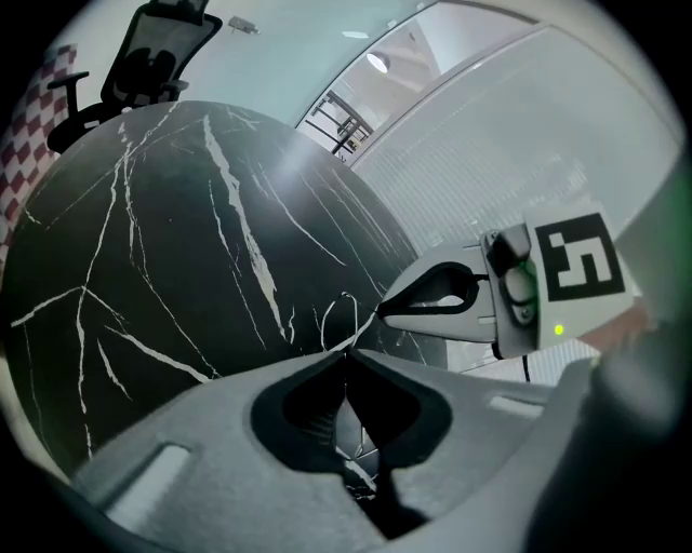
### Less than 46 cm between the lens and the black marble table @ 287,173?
yes

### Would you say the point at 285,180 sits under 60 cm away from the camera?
yes

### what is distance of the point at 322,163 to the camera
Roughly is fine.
38 cm

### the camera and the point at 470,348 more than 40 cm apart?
yes

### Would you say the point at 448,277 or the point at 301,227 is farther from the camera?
the point at 301,227

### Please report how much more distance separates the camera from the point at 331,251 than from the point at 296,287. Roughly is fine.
7 cm

